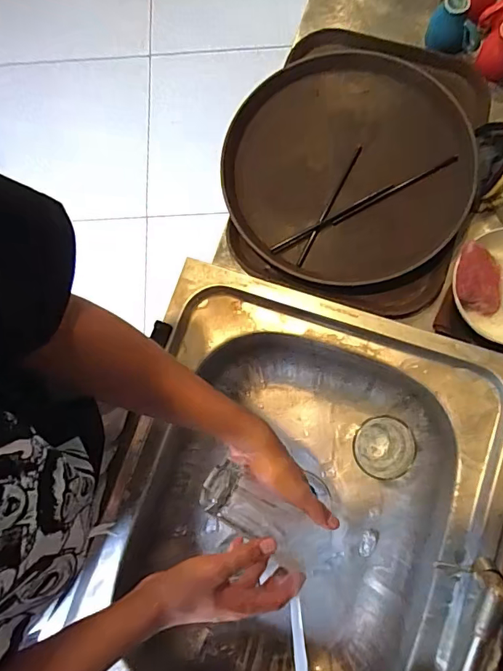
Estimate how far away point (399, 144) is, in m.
0.625
